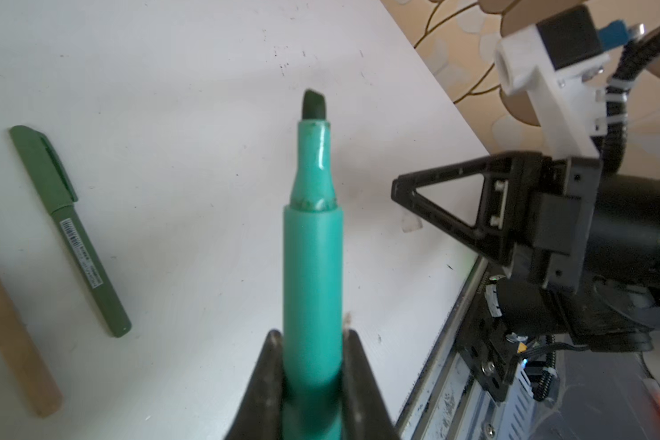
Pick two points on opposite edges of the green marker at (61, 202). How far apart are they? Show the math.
True size ≈ 13.5 cm
Edges: (23, 125), (126, 332)
Apparent size = √((126 − 23)² + (332 − 125)²) = 231 px
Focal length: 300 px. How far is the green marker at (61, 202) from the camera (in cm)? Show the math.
Depth = focal length × true size ÷ apparent size = 300 × 13.5 ÷ 231 = 17.5 cm
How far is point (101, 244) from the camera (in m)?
0.19
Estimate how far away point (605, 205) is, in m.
0.18
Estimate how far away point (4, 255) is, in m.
0.16
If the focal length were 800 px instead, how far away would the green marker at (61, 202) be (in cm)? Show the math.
Depth = focal length × true size ÷ apparent size = 800 × 13.5 ÷ 231 = 46.8 cm
